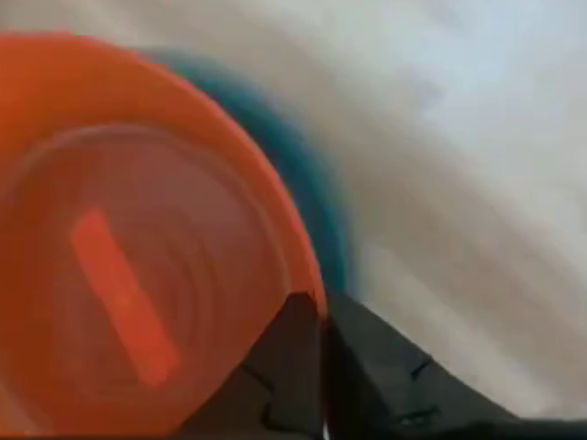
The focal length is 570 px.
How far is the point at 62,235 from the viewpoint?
14.2cm

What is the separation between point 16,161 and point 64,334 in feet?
0.150

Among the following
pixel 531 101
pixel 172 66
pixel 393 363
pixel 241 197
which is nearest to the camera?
pixel 393 363

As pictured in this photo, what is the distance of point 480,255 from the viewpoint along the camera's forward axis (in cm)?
20.1

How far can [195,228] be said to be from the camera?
13.7cm

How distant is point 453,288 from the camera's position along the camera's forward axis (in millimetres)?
203

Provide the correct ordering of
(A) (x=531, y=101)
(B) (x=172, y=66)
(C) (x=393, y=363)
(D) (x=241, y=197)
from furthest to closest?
(B) (x=172, y=66)
(A) (x=531, y=101)
(D) (x=241, y=197)
(C) (x=393, y=363)

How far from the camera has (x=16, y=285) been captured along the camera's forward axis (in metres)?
0.144

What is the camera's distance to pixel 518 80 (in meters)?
0.195

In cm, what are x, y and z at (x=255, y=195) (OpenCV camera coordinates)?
(-0.9, -0.6, 13.0)

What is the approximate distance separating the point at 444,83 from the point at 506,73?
0.78 inches

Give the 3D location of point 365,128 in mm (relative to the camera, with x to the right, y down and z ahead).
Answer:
(25, -33, 206)

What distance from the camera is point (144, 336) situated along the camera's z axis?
5.55 inches

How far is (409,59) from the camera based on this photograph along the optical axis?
0.662 feet

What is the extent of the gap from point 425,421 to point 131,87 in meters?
0.095

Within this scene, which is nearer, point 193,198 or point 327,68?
point 193,198

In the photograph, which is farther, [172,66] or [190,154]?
[172,66]

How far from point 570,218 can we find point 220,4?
14.5 centimetres

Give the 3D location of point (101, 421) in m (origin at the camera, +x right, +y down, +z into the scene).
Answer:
(-0.049, 0.051, 0.143)

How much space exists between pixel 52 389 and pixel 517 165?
0.524 ft

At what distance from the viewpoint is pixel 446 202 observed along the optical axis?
202 mm

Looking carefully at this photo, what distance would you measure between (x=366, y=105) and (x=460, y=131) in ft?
0.109

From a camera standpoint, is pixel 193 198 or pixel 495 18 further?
pixel 495 18
